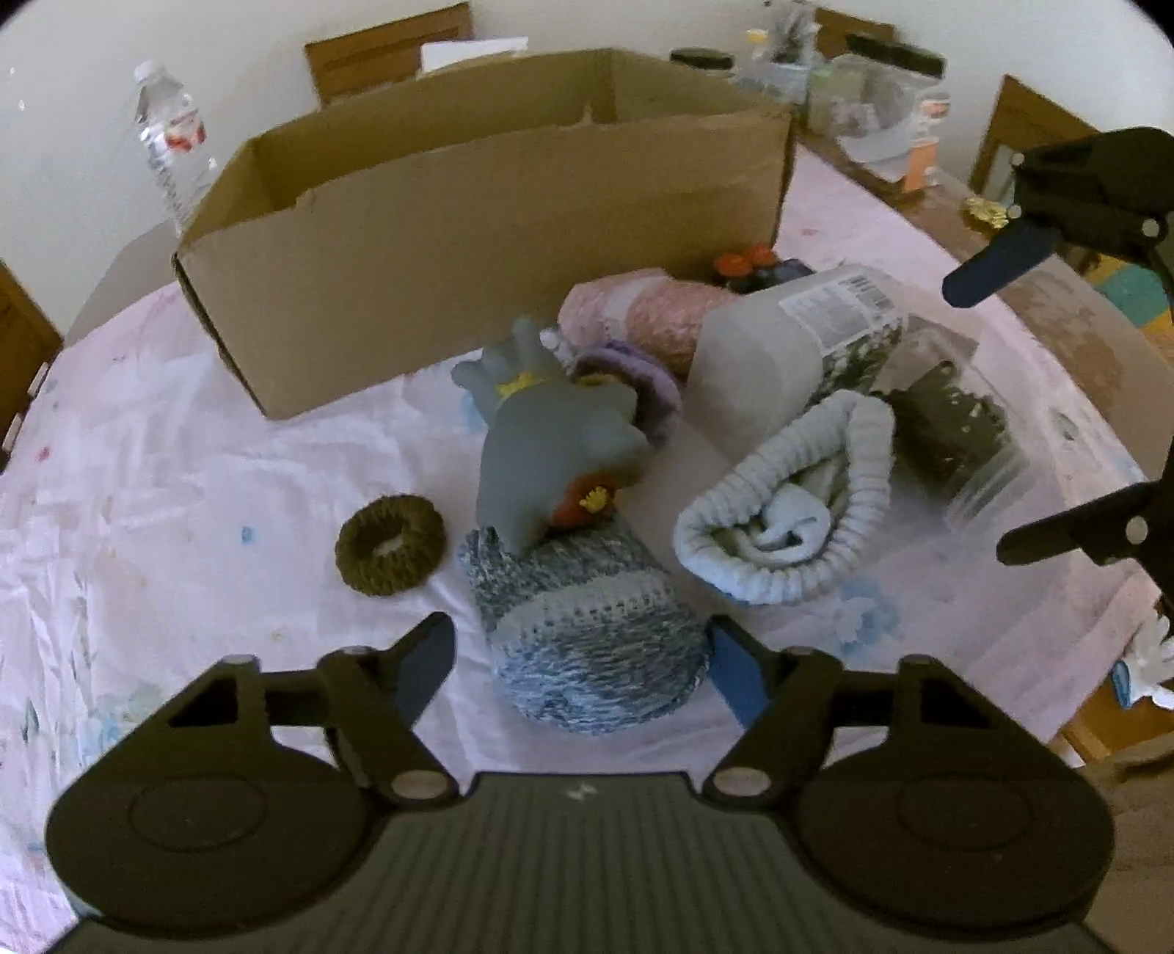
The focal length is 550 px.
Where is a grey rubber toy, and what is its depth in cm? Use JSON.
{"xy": [564, 445], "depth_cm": 15.0}
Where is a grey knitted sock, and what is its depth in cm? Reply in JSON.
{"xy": [596, 647], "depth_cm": 13.0}
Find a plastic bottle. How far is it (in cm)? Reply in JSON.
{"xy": [185, 183], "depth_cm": 35.5}
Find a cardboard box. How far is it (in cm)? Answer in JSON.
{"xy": [381, 236], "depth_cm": 19.2}
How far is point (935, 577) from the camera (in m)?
0.176
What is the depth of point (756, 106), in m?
0.224
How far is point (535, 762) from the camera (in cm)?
15.1
